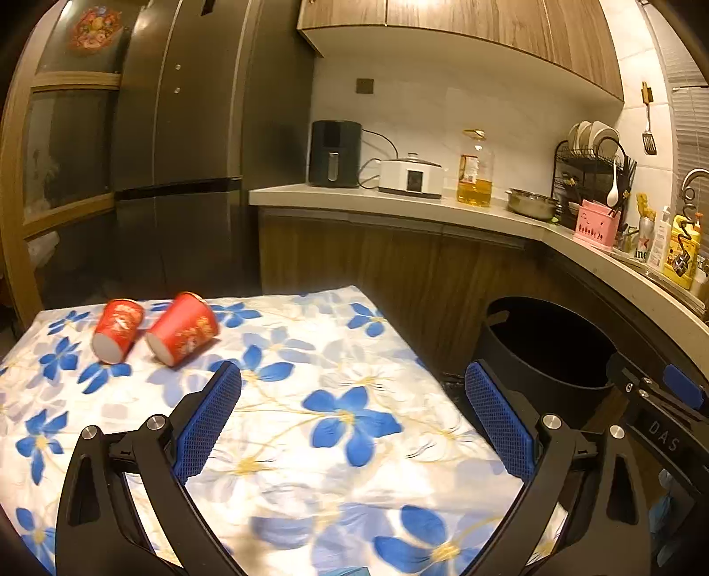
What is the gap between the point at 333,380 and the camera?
31.2cm

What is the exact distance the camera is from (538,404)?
8.73 inches

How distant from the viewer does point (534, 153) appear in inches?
42.00

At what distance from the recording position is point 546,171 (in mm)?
1088

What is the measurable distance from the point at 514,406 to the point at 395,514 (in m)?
0.163

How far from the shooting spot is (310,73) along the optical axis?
1052 millimetres

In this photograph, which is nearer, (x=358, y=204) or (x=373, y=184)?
(x=358, y=204)

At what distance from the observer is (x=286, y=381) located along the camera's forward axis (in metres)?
0.290

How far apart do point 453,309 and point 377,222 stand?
394 mm

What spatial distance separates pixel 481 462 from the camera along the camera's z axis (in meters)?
0.209

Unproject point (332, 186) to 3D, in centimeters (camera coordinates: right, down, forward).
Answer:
(-8.3, -42.7, 107.4)

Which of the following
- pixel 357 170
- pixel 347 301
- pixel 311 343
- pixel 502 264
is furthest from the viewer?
pixel 357 170

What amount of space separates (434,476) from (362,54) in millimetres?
1613

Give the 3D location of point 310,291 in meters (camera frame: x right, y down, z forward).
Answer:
(-0.151, 0.007, 0.972)

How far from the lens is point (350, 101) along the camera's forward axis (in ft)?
3.769

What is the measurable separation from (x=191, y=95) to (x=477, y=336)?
51.64 inches

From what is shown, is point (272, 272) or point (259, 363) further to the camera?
point (272, 272)
